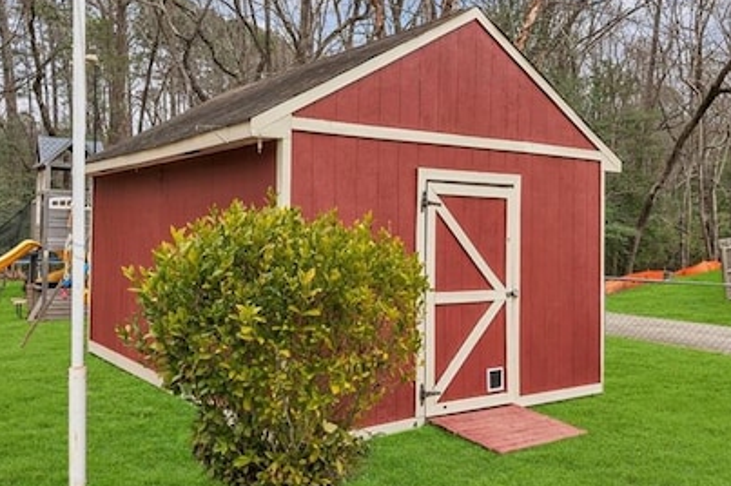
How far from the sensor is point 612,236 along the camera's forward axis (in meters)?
19.3

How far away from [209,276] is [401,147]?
6.95 feet

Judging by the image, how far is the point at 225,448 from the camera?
4.03 metres

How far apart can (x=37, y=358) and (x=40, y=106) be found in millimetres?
13242

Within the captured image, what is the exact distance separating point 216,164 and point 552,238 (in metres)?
3.04

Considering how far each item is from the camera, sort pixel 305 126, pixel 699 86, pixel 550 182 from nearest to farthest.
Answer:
pixel 305 126, pixel 550 182, pixel 699 86

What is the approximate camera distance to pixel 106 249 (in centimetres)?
793

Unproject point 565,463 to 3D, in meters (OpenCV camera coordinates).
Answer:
(1.31, 1.44, 4.76)

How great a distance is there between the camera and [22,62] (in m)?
19.7

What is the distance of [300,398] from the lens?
3.84 meters

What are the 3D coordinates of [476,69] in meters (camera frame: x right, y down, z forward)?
(0.91, -1.44, 5.72)

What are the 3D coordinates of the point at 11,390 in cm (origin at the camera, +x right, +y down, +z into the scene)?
(-311, 129, 616)

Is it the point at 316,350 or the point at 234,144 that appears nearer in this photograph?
the point at 316,350

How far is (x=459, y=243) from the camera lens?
5.66 metres

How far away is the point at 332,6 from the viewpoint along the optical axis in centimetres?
1798

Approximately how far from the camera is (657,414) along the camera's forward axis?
5.93 m

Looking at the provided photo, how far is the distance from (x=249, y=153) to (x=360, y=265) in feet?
5.36

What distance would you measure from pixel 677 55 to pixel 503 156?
18.2 meters

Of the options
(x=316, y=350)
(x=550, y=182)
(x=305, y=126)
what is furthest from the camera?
(x=550, y=182)

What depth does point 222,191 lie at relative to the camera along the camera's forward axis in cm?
546

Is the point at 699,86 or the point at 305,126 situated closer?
the point at 305,126

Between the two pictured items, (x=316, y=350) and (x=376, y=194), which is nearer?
(x=316, y=350)

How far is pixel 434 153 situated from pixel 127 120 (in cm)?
1699
